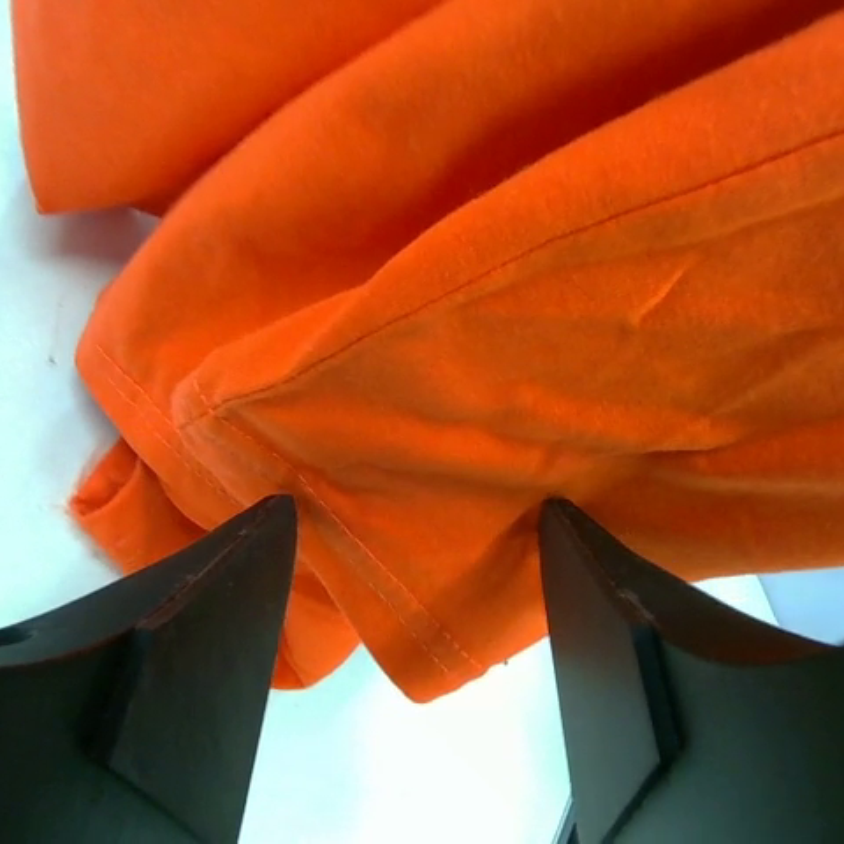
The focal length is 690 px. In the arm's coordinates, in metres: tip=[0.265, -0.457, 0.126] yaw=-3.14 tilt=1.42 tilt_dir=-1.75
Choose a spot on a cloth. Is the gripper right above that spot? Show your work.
Cloth: at (660, 262)
Where the gripper would land: (414, 511)
Offset right in the picture ≈ -0.023 m (measured in the arm's xy plane; from this camera angle, the point appears right of the landing spot)
Offset up in the picture ≈ 0.017 m
Picture right, in the arm's axes = (cos(yaw), sin(yaw)) = (cos(-3.14), sin(-3.14)) = (-1.000, -0.002)
Picture up, in the arm's axes = (-sin(yaw), cos(yaw)) = (0.002, -1.000)
Move = offset right · picture right + offset up · picture up = -0.023 · (-1.000, -0.002) + 0.017 · (0.002, -1.000) = (0.023, -0.017) m
New position = tip + move = (0.265, -0.457) + (0.023, -0.017) = (0.288, -0.474) m
Length of the move = √(0.023² + (-0.017)²) = 0.029 m
Lined up (within 0.02 m)? 0.029 ≥ 0.02, so no
